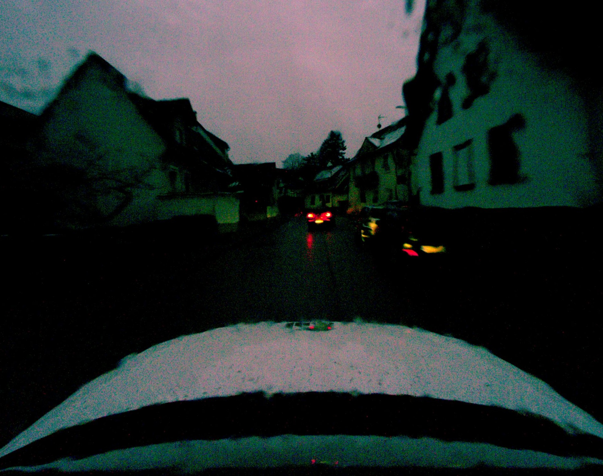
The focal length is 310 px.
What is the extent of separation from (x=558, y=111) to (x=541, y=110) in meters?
0.49

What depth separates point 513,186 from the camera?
8.04 m

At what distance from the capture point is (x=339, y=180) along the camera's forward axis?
2082 inches

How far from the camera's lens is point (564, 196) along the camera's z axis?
6.43m

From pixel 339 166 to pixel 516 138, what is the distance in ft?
162

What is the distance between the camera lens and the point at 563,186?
644cm

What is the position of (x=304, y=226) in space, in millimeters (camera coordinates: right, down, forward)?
(219, -748, 19829)

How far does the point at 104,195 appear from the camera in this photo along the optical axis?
1615 cm

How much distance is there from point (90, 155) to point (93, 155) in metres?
0.16

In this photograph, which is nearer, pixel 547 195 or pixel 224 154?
pixel 547 195

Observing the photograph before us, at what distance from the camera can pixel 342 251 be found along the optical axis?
987 cm

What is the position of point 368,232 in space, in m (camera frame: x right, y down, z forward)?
(2.59, -0.22, 12.01)

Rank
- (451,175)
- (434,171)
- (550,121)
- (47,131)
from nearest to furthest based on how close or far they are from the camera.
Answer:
(550,121) < (451,175) < (434,171) < (47,131)

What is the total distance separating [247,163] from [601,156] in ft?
89.8

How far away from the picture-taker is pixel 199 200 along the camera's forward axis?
15.5 metres

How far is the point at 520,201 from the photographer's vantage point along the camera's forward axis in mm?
7887

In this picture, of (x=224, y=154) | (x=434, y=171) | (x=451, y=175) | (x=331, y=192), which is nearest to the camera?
(x=451, y=175)

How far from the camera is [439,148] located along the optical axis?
40.4 ft

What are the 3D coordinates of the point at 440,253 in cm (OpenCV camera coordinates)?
(329, 35, 731)

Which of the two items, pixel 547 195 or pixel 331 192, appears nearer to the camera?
pixel 547 195

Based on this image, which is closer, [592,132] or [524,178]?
[592,132]

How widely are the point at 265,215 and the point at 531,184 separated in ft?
88.9

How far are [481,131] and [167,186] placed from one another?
49.3 feet
